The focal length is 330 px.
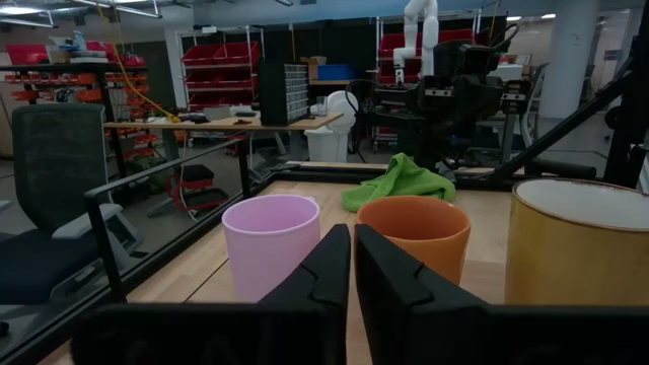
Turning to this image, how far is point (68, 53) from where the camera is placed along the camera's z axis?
8.707ft

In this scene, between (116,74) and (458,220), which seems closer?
(458,220)

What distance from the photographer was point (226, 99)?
455.1 centimetres

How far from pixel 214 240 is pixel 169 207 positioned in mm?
2724

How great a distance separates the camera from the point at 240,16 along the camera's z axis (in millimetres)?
4777

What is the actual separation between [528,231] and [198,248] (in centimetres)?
45.6

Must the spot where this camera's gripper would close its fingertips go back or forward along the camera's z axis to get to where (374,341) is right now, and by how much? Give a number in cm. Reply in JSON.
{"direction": "back", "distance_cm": 2.6}

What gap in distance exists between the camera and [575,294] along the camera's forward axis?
0.227 meters

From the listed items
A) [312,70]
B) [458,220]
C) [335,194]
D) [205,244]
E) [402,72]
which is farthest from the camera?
[312,70]

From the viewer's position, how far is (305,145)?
3150 millimetres

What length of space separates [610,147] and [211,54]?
4893mm

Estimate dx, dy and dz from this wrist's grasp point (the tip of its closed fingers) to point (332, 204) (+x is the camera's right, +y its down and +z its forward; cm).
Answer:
(0.1, 1.9, 57.1)

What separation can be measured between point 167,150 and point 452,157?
293.3 cm

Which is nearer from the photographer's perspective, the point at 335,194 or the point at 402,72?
the point at 335,194

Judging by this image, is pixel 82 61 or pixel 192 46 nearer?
pixel 82 61

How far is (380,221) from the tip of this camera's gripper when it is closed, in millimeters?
186

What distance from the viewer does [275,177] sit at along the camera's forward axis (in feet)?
2.766

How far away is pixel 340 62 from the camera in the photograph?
4.609 m

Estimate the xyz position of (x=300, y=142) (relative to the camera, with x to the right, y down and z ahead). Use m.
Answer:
(-0.245, -0.409, 3.097)

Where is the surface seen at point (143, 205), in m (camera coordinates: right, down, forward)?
(-1.703, 0.181, 3.033)

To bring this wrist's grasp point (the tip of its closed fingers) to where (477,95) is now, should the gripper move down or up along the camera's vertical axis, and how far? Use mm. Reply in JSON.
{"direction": "up", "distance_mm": 164}

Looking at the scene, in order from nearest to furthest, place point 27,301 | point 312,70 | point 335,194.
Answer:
point 335,194 → point 27,301 → point 312,70

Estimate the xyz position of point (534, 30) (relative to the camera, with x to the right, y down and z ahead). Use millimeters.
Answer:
(2750, -2048, 4289)

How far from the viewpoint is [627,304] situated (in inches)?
8.46

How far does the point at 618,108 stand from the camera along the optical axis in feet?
1.983

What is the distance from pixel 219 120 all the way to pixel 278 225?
243.0 centimetres

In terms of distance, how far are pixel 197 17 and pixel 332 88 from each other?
2409 millimetres
